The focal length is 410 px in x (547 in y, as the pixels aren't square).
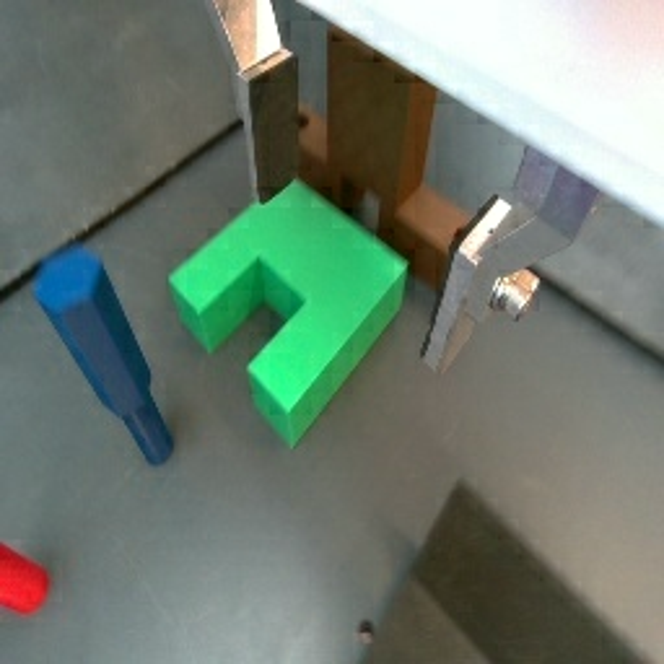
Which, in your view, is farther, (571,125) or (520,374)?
(520,374)

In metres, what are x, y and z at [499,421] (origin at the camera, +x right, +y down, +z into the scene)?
(0.098, 0.036, 0.226)

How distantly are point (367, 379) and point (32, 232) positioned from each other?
236mm

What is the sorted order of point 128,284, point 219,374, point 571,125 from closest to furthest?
1. point 571,125
2. point 219,374
3. point 128,284

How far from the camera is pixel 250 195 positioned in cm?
31.7

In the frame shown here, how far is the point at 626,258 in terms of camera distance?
9.76 inches

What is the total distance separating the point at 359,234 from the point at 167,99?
186 mm

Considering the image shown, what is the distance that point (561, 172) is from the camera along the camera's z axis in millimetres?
86

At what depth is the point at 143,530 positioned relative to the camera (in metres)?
0.20

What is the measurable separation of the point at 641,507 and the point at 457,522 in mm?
110

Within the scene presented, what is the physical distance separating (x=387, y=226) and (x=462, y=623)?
0.590 ft

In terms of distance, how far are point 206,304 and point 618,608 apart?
0.753 feet

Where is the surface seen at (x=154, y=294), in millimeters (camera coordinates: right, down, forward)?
(-113, -20, 269)

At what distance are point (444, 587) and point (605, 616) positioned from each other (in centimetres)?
7.6

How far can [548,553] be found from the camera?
19.3cm

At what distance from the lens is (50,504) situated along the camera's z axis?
0.669 ft

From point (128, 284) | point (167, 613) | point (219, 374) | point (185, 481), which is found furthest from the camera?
point (128, 284)

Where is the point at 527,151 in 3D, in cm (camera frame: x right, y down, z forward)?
(4.8, -3.2, 9.4)

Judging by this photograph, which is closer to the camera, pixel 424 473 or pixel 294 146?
pixel 294 146

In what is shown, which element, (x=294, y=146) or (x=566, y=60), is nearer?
(x=566, y=60)

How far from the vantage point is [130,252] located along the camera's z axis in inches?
11.34

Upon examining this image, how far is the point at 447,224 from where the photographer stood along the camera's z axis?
25.7cm

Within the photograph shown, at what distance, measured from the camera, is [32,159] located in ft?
0.89
